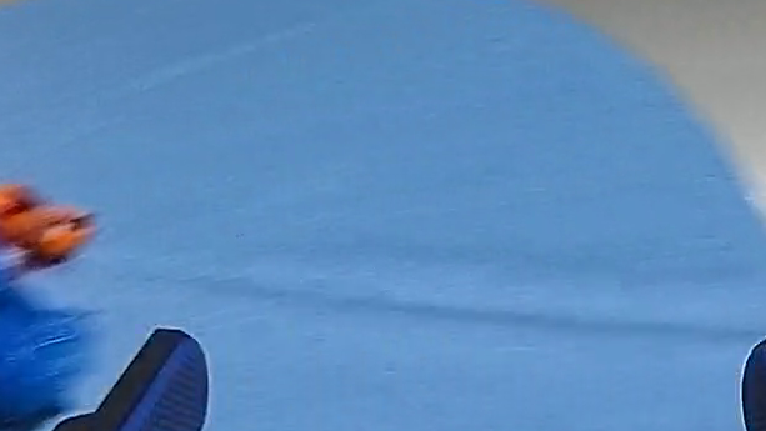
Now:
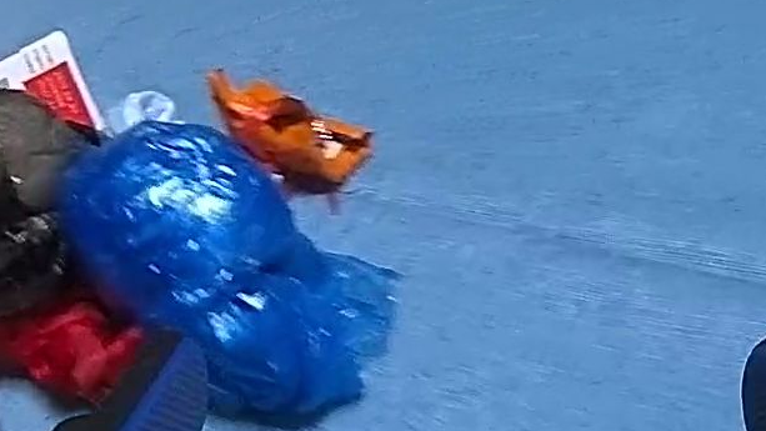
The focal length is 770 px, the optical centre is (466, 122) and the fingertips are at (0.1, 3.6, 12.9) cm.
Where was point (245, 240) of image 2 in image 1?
out of view
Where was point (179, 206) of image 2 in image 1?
out of view
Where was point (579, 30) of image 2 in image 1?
[271, 118]
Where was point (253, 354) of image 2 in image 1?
out of view
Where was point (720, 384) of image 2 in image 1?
[333, 378]
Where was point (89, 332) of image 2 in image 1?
out of view
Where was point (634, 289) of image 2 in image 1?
[269, 314]
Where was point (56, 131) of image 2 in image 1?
out of view
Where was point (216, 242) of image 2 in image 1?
out of view
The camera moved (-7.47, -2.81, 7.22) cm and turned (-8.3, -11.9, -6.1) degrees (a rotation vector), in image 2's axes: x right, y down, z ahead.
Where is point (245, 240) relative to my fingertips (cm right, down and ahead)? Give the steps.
In image 1: out of view, so can't triangulate
Depth by eye ≈ 20.8 cm
Right of the camera ≈ -6.2 cm
Down from the camera ≈ 3.3 cm
From the fingertips = (right, down, depth) - fingertips = (-6.2, 3.3, 20.8) - (0.1, 3.6, 12.9) = (-6.3, -0.3, 7.9) cm
Between the fingers? no
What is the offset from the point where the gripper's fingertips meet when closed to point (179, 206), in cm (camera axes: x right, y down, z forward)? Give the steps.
In image 1: out of view, so can't triangulate
Depth by eye ≈ 20.5 cm
Right of the camera ≈ -8.1 cm
Down from the camera ≈ 2.4 cm
From the fingertips = (right, down, depth) - fingertips = (-8.1, 2.4, 20.5) - (0.1, 3.6, 12.9) = (-8.2, -1.2, 7.6) cm
Between the fingers? no
